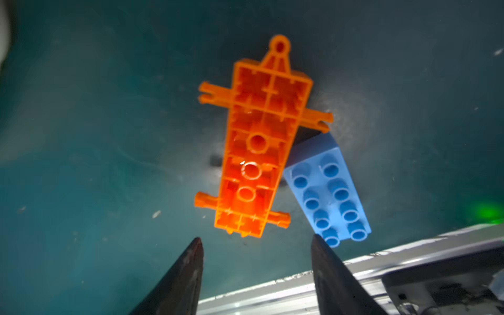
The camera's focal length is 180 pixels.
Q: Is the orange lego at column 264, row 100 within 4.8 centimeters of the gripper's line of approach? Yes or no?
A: no
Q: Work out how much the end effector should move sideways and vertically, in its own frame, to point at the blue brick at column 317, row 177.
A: right by 3.7 centimeters, up by 2.8 centimeters
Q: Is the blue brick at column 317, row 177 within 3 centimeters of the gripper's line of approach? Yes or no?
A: no
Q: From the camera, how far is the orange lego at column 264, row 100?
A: 8.1 centimeters
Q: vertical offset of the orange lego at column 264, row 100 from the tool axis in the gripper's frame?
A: up by 6.9 centimeters
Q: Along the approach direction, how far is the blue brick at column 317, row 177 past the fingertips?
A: 1.9 centimeters
